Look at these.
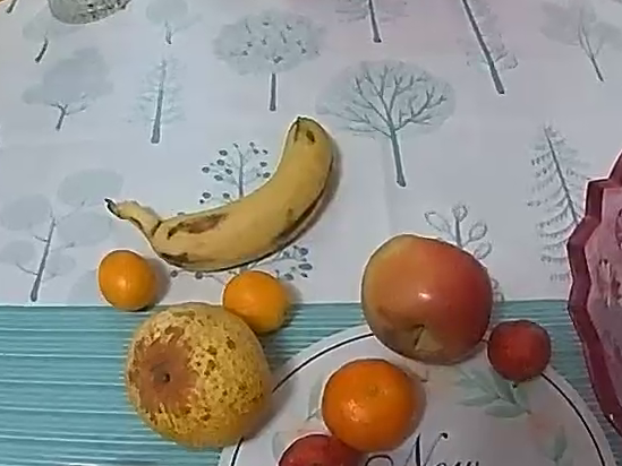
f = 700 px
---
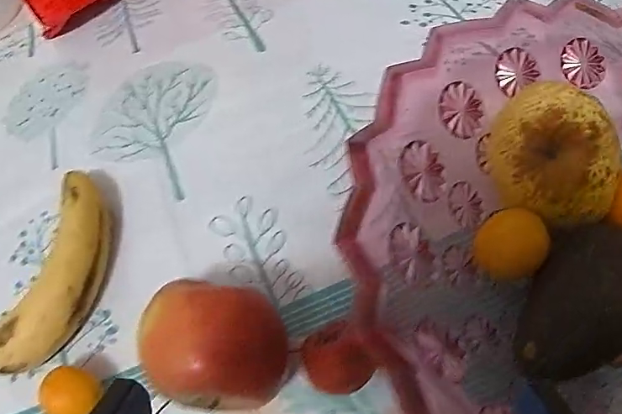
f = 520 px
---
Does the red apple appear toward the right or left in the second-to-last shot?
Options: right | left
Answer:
right
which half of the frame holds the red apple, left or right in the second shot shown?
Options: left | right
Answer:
left
